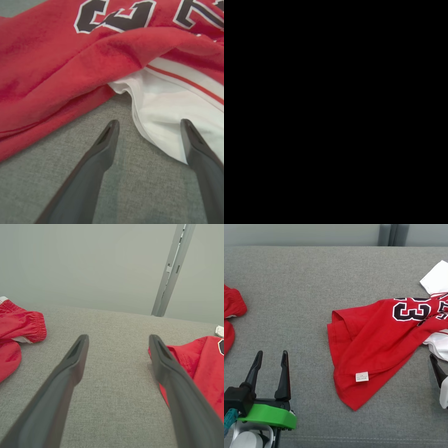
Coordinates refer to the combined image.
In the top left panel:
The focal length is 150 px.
What's the camera-distance offset of the point at column 25, row 180 beyond the point at column 181, row 125, in metres? 0.028
What's the camera-distance offset of the point at column 47, row 94 beyond the white panel @ column 216, row 136, in metres? 0.022
What's the camera-distance offset of the point at column 33, row 36 beyond the point at column 30, row 180, in metres? 0.039
depth of the point at column 191, row 21
(Unit: metres) 0.119
